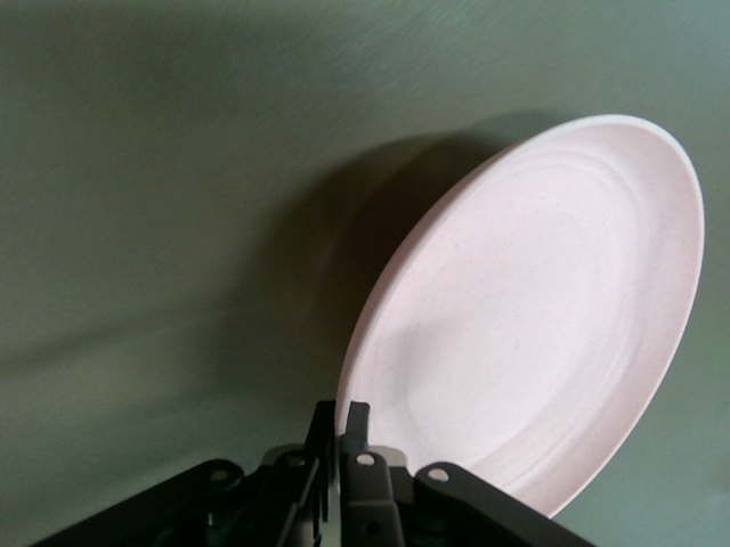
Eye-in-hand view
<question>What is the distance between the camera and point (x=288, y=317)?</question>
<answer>167 mm.</answer>
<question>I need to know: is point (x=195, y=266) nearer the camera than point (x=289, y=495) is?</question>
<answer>No.</answer>
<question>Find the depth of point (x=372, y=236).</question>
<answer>172 mm.</answer>
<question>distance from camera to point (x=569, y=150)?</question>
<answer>163 mm.</answer>
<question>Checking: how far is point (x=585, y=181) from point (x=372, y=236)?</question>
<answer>88 mm.</answer>
